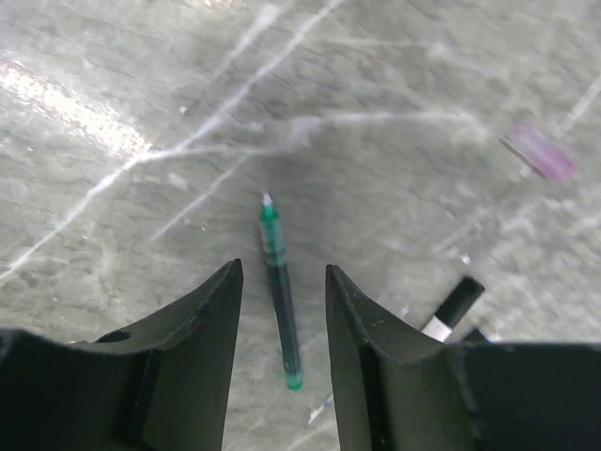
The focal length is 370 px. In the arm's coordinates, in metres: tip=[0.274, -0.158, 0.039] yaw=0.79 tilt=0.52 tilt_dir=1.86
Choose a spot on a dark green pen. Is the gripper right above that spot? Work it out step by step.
Dark green pen: at (272, 235)
Going straight down, the gripper lands at: (273, 245)
Gap right in the image ≈ -0.001 m
Gap up in the image ≈ 0.005 m
Image right, in the arm's axes = (cos(yaw), sin(yaw)) = (cos(0.79), sin(0.79)) = (0.704, 0.710)
Image up, in the arm's axes = (-sin(yaw), cos(yaw)) = (-0.710, 0.704)
Move = gap right × image right + gap up × image up = -0.001 × (0.704, 0.710) + 0.005 × (-0.710, 0.704) = (-0.004, 0.003) m
Target = tip + move = (0.274, -0.158) + (-0.004, 0.003) = (0.270, -0.155) m
Distance to move = √((-0.004)² + 0.003²) = 0.005 m
Lined up (within 0.02 m)? 0.005 < 0.02, so yes
